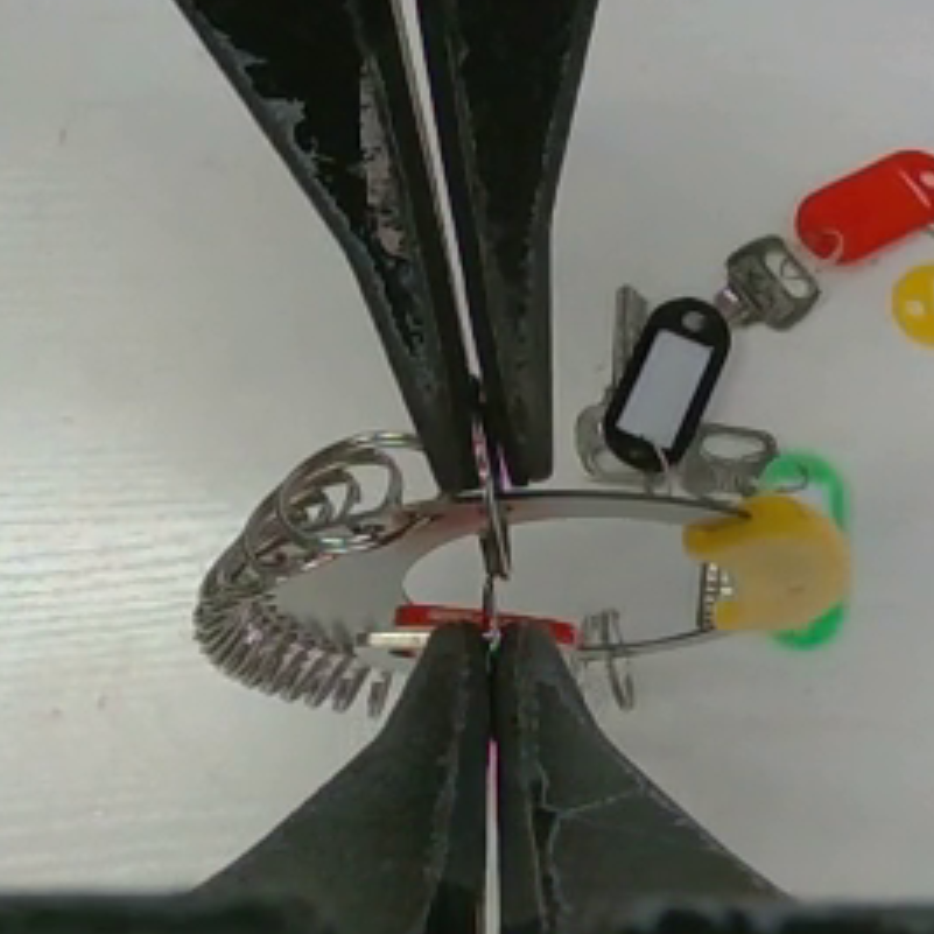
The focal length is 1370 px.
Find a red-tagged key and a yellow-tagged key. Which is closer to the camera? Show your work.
Red-tagged key: pixel (900, 194), depth ≈ 35.9 cm
Yellow-tagged key: pixel (781, 557), depth ≈ 19.6 cm
Comparison: 19.6 < 35.9
Closer: yellow-tagged key
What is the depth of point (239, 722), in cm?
30.8
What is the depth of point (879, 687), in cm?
32.4
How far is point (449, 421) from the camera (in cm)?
14.4
